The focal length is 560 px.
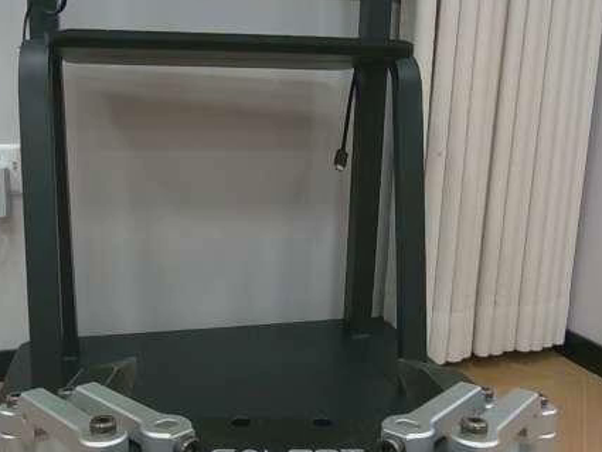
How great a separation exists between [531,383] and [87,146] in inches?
36.10

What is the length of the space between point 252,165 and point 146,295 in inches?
12.57

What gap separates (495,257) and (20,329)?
35.20 inches

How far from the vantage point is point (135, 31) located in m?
0.65

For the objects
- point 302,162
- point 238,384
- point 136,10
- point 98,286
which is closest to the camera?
point 238,384

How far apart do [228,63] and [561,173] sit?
0.67 m

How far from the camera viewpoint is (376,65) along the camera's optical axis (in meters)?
0.90

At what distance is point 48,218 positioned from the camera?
0.68 metres

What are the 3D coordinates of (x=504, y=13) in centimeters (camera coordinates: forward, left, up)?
(99.8, -34.7, 36.5)

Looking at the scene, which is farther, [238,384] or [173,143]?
[173,143]

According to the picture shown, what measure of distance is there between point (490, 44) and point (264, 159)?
0.44 meters

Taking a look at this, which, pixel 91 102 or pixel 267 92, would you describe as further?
pixel 267 92

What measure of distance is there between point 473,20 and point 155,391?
2.622 ft

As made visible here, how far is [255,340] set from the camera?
100.4 cm

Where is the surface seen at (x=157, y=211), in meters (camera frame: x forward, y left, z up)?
(1.003, 0.265, 0.026)

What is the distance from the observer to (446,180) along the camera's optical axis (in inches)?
40.07

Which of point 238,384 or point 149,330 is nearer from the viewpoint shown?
point 238,384

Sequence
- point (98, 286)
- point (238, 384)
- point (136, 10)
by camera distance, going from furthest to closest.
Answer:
point (98, 286), point (136, 10), point (238, 384)

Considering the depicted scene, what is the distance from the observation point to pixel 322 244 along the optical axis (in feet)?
3.71

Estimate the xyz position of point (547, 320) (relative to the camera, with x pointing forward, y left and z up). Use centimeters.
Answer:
(116.0, -49.2, -19.2)

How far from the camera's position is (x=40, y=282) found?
2.228 feet

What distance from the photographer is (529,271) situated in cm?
111.8

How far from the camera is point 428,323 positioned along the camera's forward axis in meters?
1.05
